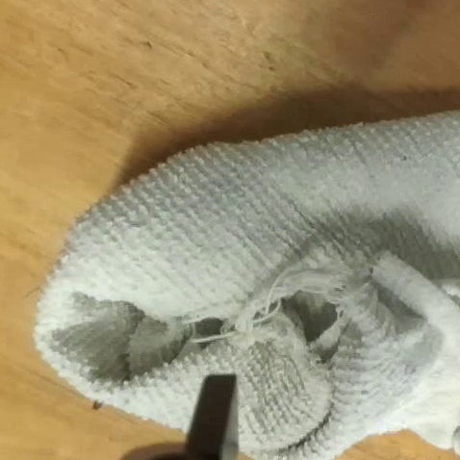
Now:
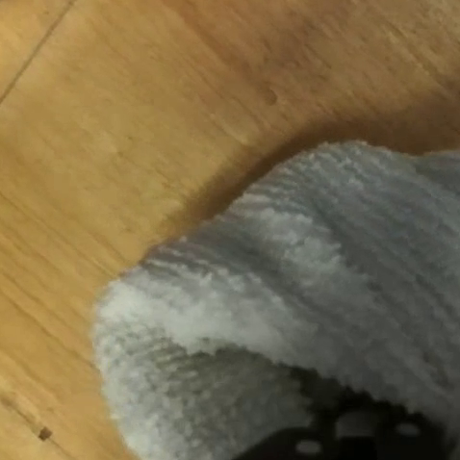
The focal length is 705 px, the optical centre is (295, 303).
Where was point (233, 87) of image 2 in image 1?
out of view
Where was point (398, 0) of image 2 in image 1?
out of view
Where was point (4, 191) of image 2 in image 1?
out of view
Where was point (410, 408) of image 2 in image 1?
on the gripper
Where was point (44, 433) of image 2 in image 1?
out of view
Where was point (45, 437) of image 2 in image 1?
out of view
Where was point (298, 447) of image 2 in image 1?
on the gripper
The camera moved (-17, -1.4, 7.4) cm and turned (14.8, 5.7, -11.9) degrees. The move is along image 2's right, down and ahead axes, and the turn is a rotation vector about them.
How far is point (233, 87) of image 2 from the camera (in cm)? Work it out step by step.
Same point in image 1: out of view, so can't triangulate
Depth by eye ~ 24.0 cm
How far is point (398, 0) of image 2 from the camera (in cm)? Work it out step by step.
Same point in image 1: out of view, so can't triangulate
Depth by eye ~ 23.0 cm
